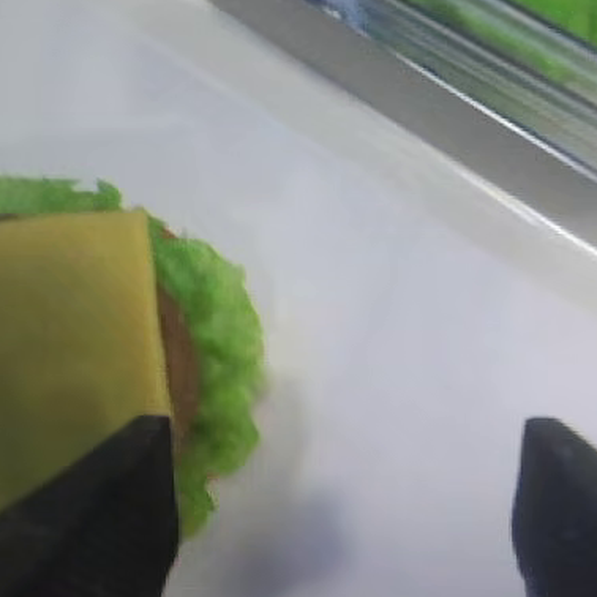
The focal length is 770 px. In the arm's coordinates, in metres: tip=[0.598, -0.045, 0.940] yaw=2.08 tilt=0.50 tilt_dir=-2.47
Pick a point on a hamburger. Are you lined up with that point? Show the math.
Hamburger: at (210, 327)
Going straight down, the gripper lands at: (376, 441)
Gap right in the picture ~ -0.043 m
Gap up in the picture ~ 0.031 m
Picture right, in the arm's axes = (cos(yaw), sin(yaw)) = (cos(2.08), sin(2.08)) = (-0.487, 0.873)
Picture up, in the arm's axes = (-sin(yaw), cos(yaw)) = (-0.873, -0.487)
Move = gap right * picture right + gap up * picture up = -0.043 * (-0.487, 0.873) + 0.031 * (-0.873, -0.487) = (-0.006, -0.053) m
New position = tip + move = (0.598, -0.045) + (-0.006, -0.053) = (0.592, -0.098) m
Length of the move = sqrt((-0.006)**2 + (-0.053)**2) = 0.053 m
Lined up (within 0.02 m)? 0.053 >= 0.02, so no
